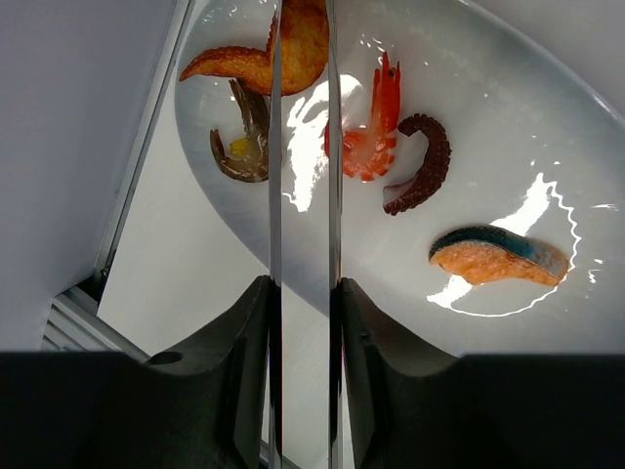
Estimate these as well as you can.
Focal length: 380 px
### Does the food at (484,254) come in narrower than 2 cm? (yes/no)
No.

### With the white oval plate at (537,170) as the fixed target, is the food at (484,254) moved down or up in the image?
Up.

